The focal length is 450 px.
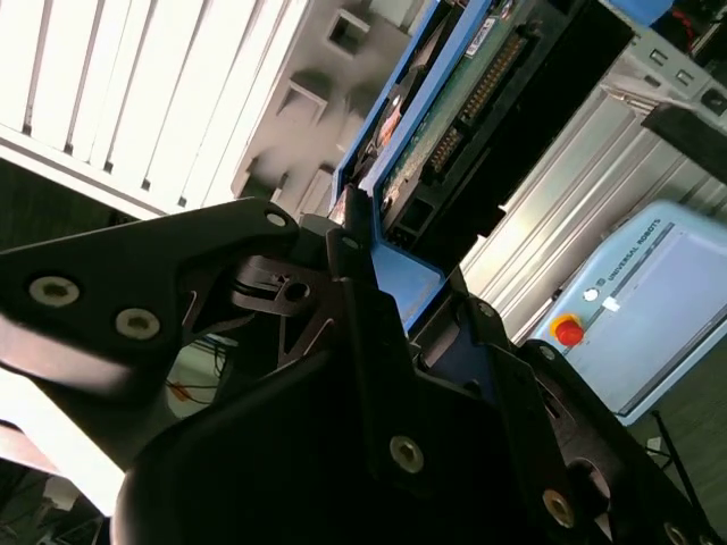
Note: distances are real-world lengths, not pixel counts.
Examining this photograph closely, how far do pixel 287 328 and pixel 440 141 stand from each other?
65 mm

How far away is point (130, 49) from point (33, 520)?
2328 mm

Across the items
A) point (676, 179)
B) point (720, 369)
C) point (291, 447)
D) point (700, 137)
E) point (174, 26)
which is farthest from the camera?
point (720, 369)

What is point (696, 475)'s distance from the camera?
6.728ft

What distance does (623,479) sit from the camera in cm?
9.2

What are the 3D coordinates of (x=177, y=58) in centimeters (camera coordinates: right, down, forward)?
(-16.9, -19.3, 40.8)

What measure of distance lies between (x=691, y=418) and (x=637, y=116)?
1.985m

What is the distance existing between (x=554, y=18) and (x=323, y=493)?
0.114 m

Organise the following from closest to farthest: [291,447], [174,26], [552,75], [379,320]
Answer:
[291,447] → [379,320] → [552,75] → [174,26]

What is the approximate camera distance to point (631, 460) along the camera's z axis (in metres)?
0.095

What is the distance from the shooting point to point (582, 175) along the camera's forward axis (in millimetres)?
469

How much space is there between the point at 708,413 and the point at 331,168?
7.123 feet

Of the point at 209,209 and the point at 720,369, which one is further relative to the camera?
the point at 720,369

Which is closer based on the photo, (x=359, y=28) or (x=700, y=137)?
(x=700, y=137)

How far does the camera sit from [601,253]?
474 mm

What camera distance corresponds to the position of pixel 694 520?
8.8 centimetres

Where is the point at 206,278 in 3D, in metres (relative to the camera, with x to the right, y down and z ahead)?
(-0.032, 0.002, 0.092)

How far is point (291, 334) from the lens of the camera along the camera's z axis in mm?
109

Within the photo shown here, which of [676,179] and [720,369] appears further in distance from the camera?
[720,369]

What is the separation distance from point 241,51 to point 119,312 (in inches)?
15.82

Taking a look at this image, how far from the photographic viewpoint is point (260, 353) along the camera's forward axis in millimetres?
1329

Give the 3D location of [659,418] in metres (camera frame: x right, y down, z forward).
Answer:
(1.246, 0.623, 1.865)

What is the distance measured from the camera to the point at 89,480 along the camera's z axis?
66mm
